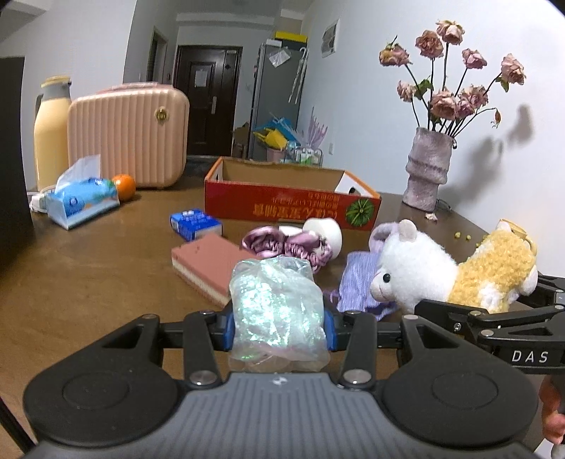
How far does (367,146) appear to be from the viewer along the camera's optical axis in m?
1.458

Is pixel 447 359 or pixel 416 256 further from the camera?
pixel 416 256

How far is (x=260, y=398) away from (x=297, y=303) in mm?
65

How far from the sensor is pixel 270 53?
8.355 ft

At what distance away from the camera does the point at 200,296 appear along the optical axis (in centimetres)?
28.0

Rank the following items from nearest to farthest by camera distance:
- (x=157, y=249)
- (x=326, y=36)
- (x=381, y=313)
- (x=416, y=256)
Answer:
1. (x=416, y=256)
2. (x=381, y=313)
3. (x=157, y=249)
4. (x=326, y=36)

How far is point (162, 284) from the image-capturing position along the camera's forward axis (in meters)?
0.287

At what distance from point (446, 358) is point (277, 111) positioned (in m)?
3.234

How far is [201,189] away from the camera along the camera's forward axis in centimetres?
61.3

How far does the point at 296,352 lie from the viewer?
4.10 inches

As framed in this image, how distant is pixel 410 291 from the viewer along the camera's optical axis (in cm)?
16.6

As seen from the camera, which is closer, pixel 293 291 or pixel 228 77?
pixel 293 291

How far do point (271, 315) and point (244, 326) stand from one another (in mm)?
12

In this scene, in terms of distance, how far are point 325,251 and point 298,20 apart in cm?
397.6

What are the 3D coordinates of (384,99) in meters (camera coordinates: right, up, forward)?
(0.571, 0.758, 1.248)

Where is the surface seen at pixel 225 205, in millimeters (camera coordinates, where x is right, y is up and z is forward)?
(-98, 54, 456)

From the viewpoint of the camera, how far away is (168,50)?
3258mm
